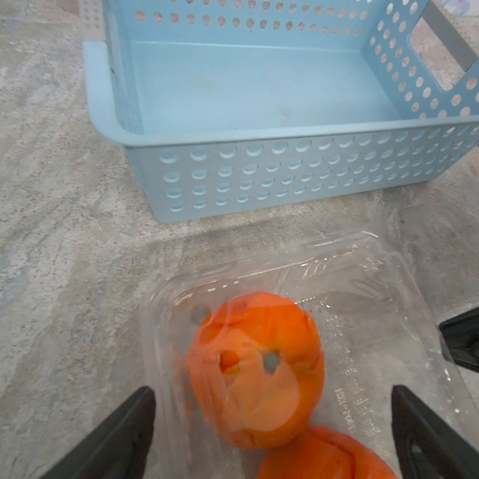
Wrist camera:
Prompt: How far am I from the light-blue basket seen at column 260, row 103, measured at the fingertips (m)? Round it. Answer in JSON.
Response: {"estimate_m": 0.24}

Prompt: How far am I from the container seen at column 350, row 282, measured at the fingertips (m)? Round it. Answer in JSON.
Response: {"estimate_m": 0.13}

